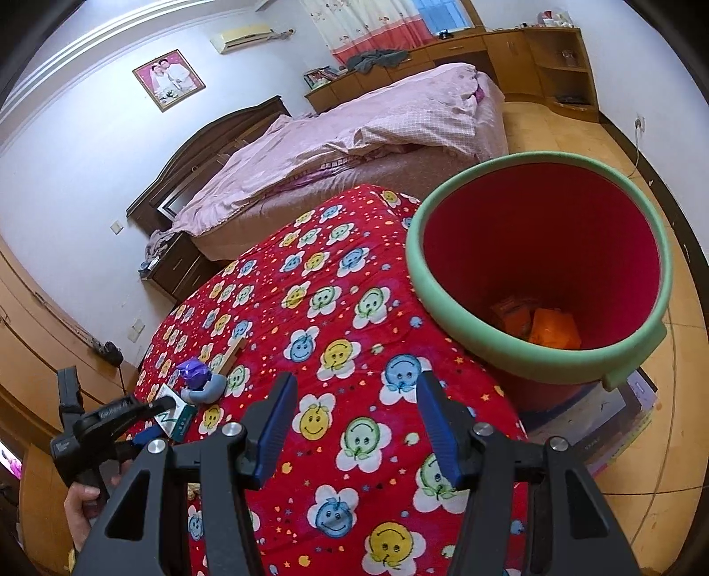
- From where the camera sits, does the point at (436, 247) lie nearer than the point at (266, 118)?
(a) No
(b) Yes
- b
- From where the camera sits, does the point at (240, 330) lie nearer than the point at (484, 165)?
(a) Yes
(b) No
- b
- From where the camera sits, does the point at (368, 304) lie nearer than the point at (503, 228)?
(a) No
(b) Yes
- b
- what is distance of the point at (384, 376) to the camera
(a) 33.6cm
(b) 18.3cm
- b
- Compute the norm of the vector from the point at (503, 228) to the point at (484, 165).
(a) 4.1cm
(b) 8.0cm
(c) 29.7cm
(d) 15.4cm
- b
